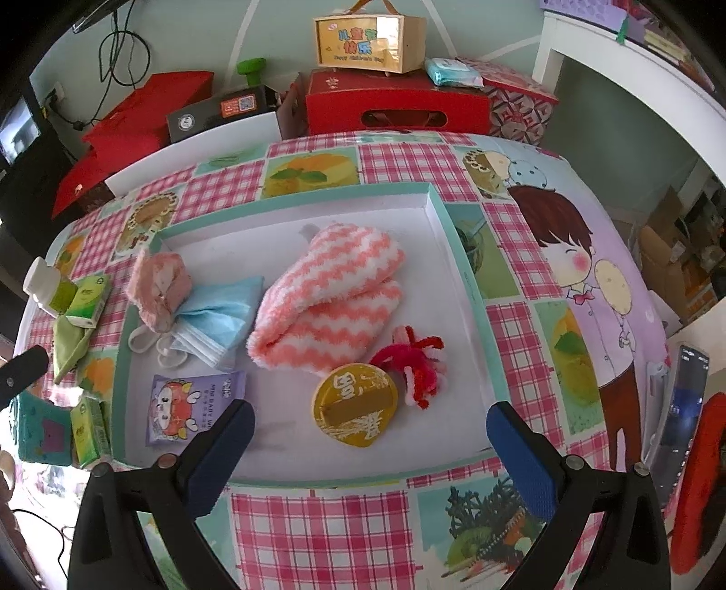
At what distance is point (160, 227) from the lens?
271 mm

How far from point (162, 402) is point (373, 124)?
0.483m

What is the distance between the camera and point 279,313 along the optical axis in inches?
5.77

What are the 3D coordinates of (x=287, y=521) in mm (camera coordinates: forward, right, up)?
(145, -54, -134)

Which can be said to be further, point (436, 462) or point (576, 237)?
point (576, 237)

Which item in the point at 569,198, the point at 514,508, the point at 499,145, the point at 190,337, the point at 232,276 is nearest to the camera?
the point at 514,508

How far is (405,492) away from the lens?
153 mm

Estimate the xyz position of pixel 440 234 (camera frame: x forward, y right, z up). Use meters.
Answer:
(0.229, 0.063, 0.074)

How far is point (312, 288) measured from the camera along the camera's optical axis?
156 millimetres

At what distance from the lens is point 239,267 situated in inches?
9.05

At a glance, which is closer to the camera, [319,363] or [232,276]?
[319,363]

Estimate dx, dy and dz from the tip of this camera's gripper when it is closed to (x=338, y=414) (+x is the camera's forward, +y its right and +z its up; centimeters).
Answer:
(2.2, -1.8, -1.7)

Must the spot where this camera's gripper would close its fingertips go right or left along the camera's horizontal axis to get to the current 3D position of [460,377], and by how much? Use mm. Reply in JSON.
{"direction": "right", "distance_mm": 63}

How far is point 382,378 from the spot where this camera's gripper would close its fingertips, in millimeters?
33

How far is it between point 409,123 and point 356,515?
0.532 meters

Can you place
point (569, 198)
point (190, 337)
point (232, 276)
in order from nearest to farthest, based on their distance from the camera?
1. point (190, 337)
2. point (232, 276)
3. point (569, 198)

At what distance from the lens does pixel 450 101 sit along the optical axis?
36.2 cm

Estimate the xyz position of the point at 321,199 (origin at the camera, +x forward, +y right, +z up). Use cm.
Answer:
(23.8, -4.3, 11.2)

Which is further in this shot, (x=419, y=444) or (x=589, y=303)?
(x=589, y=303)

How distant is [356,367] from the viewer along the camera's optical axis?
15.8cm

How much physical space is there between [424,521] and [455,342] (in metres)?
0.127

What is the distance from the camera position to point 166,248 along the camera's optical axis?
239 millimetres

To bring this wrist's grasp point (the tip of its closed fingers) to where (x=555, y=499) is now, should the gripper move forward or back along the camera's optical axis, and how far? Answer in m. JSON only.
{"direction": "back", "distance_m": 0.077}

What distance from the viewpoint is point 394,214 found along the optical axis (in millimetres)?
251

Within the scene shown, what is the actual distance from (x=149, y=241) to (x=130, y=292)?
172 millimetres

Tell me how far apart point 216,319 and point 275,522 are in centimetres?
15.1

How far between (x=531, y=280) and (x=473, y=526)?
206mm
